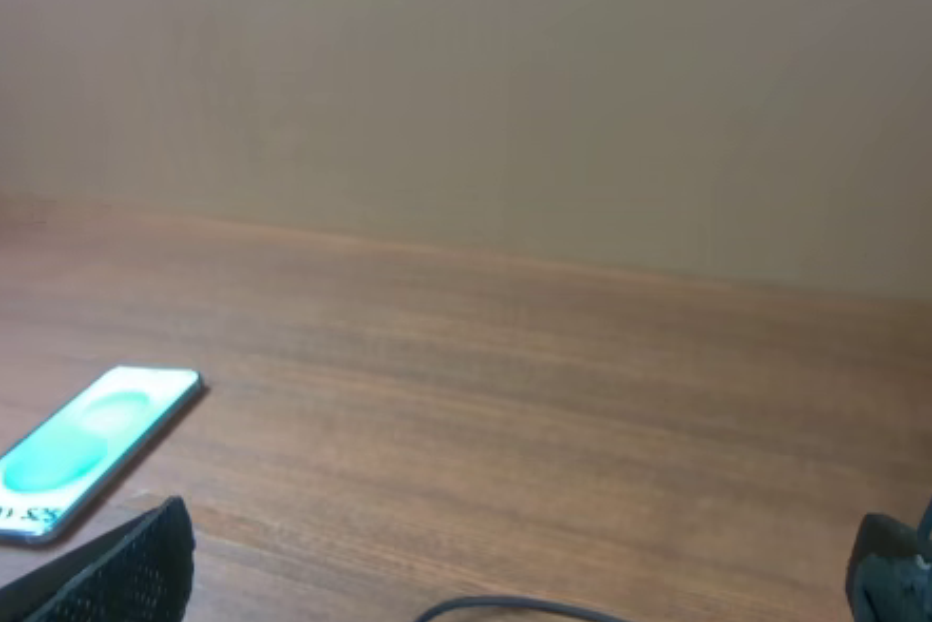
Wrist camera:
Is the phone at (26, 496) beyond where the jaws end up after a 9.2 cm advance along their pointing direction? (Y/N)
Y
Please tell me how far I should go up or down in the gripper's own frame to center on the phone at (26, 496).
down by 16.7 cm
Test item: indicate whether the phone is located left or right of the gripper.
left
